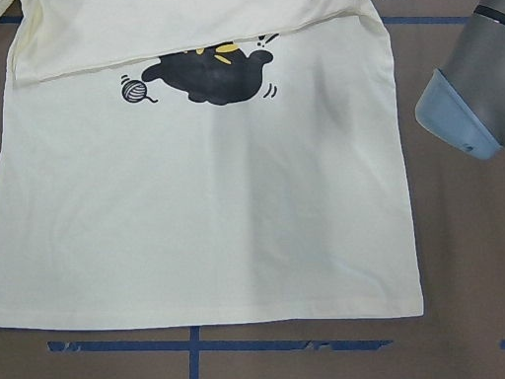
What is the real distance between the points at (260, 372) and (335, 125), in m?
0.30
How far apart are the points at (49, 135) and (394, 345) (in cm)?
46.6
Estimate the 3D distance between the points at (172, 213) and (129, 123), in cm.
12.4
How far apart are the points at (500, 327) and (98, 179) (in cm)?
48.7
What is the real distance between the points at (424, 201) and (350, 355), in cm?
19.9
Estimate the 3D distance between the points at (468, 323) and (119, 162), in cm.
43.7
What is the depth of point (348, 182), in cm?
82.2
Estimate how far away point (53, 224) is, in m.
0.80
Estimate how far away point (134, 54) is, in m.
0.87
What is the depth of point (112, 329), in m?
0.76
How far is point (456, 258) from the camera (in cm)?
79.4
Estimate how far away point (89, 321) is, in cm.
76.2
